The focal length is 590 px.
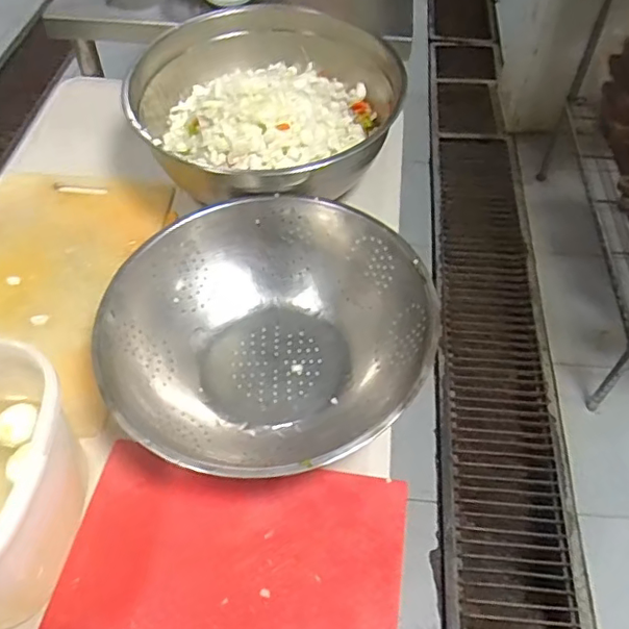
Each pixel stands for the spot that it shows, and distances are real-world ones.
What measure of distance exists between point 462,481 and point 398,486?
89.6 centimetres

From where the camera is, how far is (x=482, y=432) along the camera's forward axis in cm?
149.4

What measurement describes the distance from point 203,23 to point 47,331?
48.2 cm

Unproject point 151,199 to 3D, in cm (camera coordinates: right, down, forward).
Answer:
(-23.9, -16.9, 86.6)

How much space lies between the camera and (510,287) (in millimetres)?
1761

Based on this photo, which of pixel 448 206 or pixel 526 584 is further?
pixel 448 206

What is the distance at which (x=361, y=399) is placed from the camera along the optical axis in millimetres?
636

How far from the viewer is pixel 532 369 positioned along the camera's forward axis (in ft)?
5.225

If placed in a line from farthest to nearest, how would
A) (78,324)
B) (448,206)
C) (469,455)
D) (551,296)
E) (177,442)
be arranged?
(448,206), (551,296), (469,455), (78,324), (177,442)

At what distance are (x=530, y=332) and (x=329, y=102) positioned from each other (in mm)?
1063

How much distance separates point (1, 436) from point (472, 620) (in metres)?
1.119

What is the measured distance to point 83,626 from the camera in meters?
0.510

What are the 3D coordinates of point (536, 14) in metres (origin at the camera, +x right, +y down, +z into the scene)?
(0.778, -1.051, 2.067)

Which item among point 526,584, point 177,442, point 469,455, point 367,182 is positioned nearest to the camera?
point 177,442

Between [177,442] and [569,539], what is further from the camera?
[569,539]

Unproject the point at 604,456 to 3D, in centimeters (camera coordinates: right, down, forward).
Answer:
(71.5, 35.1, 145.7)

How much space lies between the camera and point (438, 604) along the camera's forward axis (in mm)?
1218

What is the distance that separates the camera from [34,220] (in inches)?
32.57

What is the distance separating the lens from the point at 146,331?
67.0 centimetres

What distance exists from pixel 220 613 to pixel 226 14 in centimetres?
74.9

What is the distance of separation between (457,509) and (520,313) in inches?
24.18

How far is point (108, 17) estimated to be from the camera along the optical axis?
1.025 m

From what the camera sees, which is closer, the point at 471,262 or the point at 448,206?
the point at 471,262
